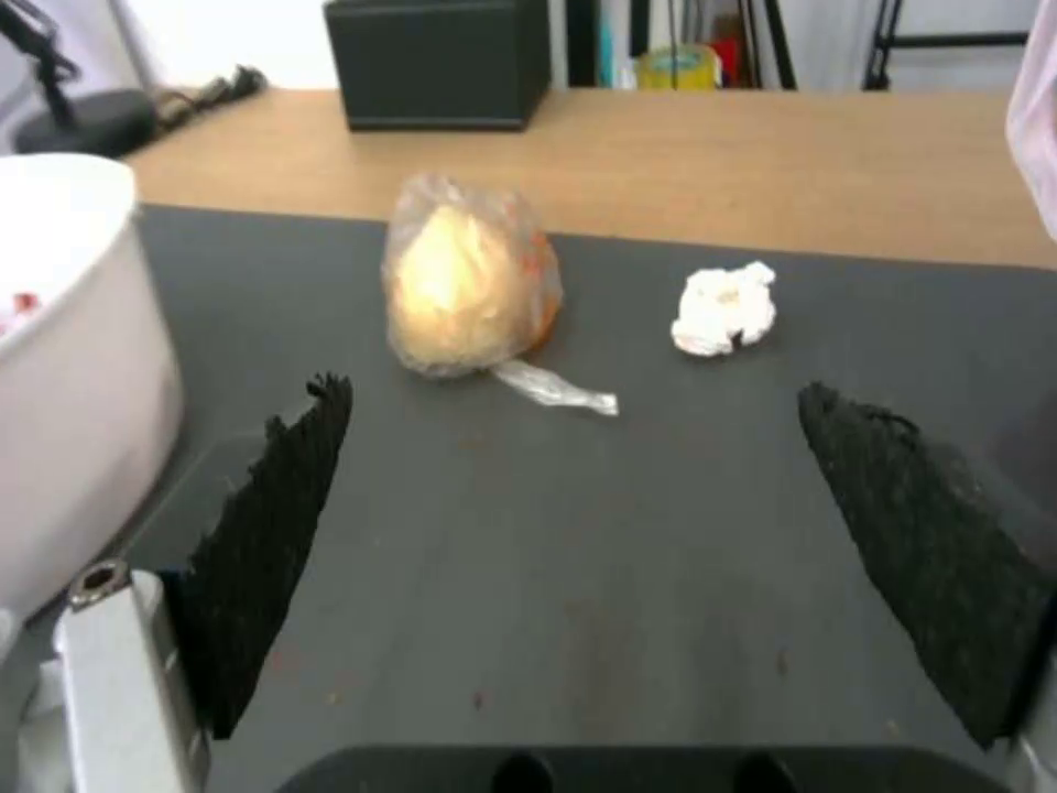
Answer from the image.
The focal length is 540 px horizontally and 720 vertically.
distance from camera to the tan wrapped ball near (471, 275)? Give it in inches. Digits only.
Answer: 10.8
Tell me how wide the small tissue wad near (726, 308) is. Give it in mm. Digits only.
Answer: 49
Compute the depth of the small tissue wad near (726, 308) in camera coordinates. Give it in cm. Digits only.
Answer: 28.6
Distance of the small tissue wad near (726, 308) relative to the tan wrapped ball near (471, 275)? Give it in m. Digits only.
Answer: 0.136
